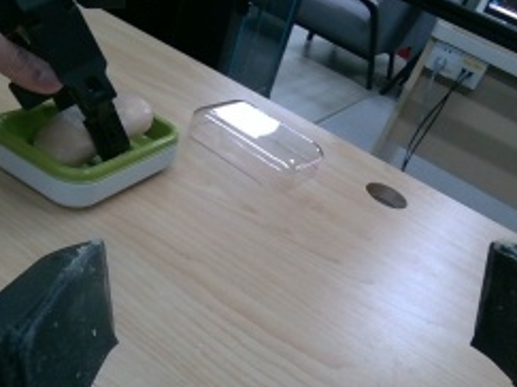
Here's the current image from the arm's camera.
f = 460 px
dish (x, y): <47, 175>
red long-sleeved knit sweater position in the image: not in this picture
